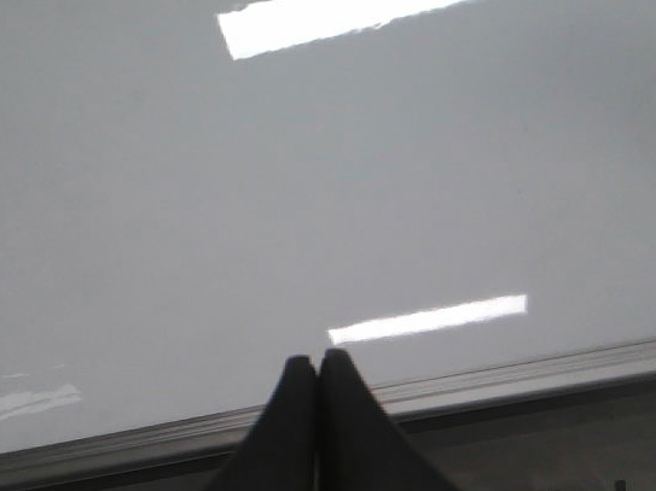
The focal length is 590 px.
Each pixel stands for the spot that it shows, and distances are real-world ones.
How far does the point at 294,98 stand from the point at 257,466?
0.305 meters

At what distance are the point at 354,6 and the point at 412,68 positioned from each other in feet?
0.178

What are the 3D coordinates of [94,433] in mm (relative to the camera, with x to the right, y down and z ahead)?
(-132, 106, 337)

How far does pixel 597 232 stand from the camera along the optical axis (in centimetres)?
32.7

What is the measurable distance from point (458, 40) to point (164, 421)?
278mm

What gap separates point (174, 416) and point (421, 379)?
13.9 cm

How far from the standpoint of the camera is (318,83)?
35.8 centimetres

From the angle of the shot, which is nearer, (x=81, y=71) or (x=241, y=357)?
(x=241, y=357)

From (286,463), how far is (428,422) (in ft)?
0.859

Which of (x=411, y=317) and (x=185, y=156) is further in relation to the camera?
(x=185, y=156)

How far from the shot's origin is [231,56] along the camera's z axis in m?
0.368

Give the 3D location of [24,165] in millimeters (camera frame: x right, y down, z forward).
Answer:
(-191, -50, 372)

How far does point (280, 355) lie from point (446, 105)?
173 mm

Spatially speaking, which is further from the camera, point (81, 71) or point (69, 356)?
point (81, 71)

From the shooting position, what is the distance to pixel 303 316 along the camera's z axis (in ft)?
1.101

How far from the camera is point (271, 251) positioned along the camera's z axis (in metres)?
0.344

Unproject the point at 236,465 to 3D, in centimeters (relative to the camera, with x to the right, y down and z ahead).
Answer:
(-1.2, 2.8, 7.7)

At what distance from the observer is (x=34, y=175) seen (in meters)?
0.370

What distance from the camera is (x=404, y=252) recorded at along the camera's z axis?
33.6 centimetres

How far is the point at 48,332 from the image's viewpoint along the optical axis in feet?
1.148

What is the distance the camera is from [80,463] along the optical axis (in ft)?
1.085
